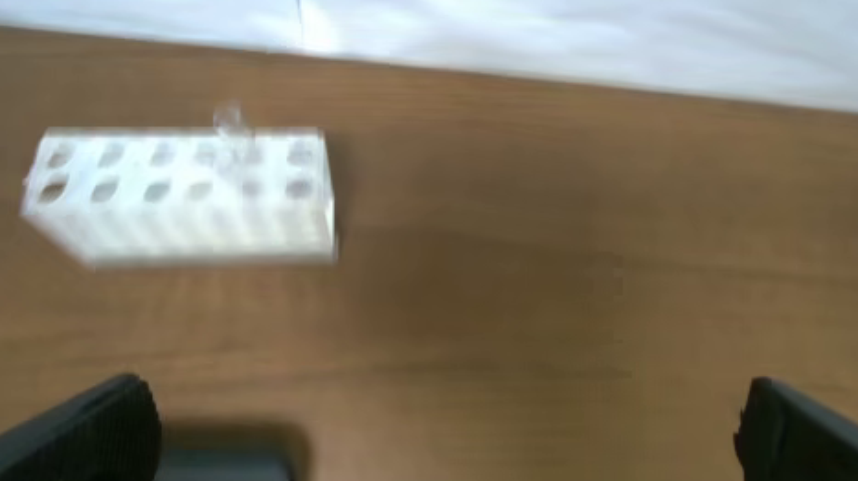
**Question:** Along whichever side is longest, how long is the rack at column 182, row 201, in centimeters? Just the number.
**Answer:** 18.7

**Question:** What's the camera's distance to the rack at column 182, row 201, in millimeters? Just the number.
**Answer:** 375

